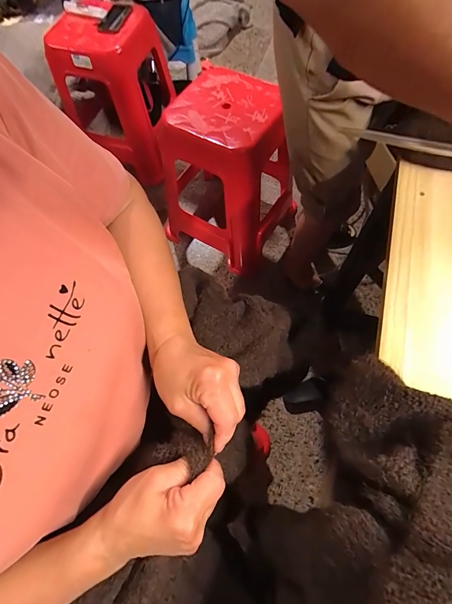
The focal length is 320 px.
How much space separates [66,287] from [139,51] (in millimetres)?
1378

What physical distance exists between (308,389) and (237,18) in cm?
201.9

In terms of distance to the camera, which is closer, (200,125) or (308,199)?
(308,199)

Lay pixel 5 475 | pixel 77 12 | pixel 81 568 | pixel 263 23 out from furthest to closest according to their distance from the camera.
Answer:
pixel 263 23, pixel 77 12, pixel 81 568, pixel 5 475

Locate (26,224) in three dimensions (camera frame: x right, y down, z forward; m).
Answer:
(-0.131, -0.051, 0.213)

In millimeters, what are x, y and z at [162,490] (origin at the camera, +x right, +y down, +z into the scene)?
(-50, 150, 259)

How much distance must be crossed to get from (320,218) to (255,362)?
1.590 ft

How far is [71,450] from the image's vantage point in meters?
0.243

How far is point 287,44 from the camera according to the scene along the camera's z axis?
0.479 m

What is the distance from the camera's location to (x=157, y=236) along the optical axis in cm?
36.2

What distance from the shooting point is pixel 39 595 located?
237mm

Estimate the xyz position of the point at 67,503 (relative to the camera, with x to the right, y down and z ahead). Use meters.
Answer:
(-0.125, 0.159, 0.255)

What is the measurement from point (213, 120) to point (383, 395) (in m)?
0.850

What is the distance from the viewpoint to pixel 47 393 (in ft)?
0.742

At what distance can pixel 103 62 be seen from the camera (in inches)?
41.79

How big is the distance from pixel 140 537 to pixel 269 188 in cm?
135.7

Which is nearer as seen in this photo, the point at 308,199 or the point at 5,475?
the point at 5,475

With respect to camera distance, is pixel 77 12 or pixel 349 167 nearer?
pixel 349 167

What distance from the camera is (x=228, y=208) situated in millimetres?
990

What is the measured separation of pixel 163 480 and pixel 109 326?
13.2cm

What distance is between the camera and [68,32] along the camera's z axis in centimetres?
107.1

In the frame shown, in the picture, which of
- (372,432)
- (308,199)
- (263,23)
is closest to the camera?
(372,432)

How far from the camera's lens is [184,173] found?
141.4 cm
